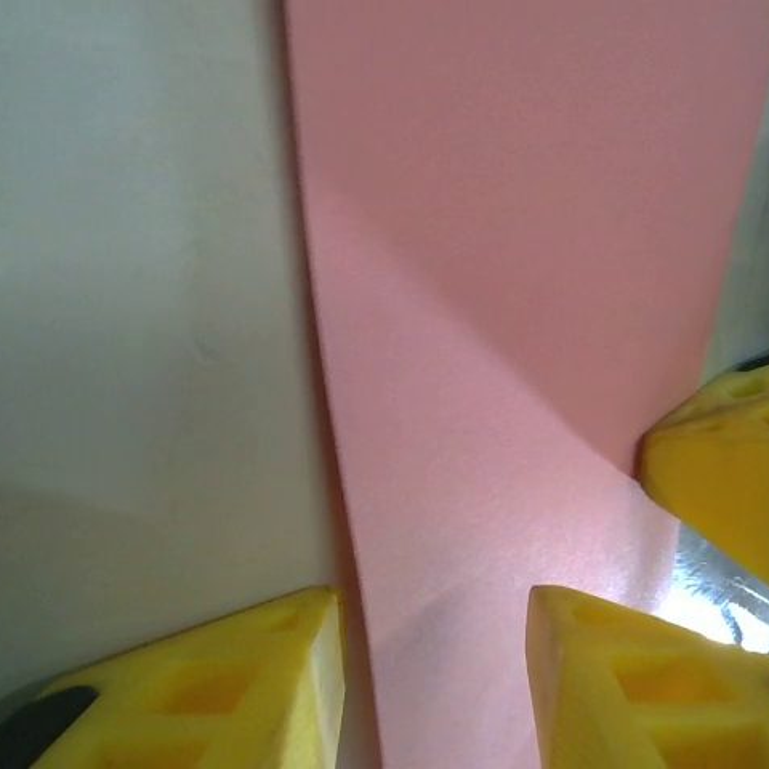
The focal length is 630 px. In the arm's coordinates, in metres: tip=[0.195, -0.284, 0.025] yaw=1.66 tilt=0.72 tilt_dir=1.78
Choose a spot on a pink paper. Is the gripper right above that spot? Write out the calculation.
Pink paper: pixel (523, 169)
Going straight down, the gripper lands at: (392, 583)
Offset right in the picture ≈ 0.026 m
Offset up in the picture ≈ 0.062 m
Picture right, in the arm's axes = (cos(yaw), sin(yaw)) = (cos(1.66), sin(1.66)) = (-0.089, 0.996)
Picture up, in the arm's axes = (-sin(yaw), cos(yaw)) = (-0.996, -0.089)
Move = offset right * picture right + offset up * picture up = 0.026 * (-0.089, 0.996) + 0.062 * (-0.996, -0.089) = (-0.064, 0.020) m
Goal = tip + move = (0.195, -0.284) + (-0.064, 0.020) = (0.131, -0.264) m
Length of the move = sqrt((-0.064)^2 + 0.020^2) = 0.067 m
Lined up (within 0.02 m)? 0.067 >= 0.02, so no
